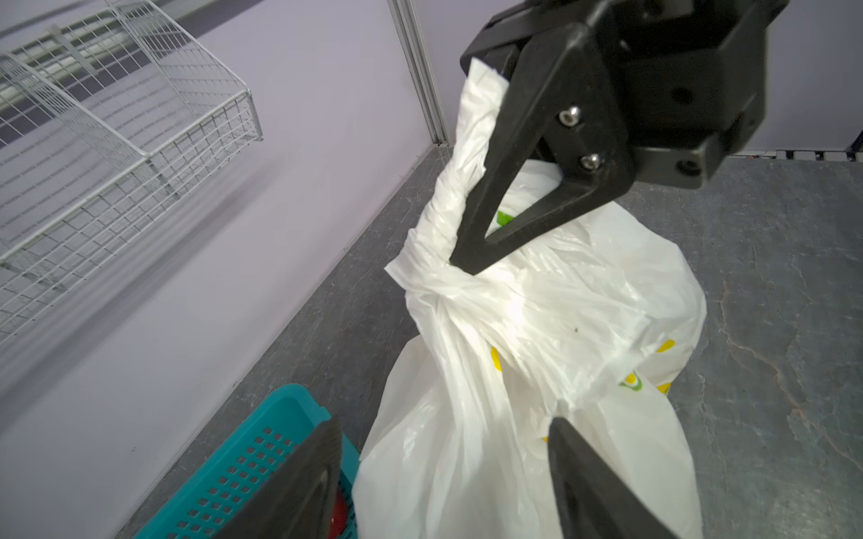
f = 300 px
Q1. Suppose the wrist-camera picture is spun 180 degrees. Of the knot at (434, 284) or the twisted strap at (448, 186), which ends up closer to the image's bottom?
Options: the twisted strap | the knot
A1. the twisted strap

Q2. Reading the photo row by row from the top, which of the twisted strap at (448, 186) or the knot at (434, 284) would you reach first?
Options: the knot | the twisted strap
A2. the twisted strap

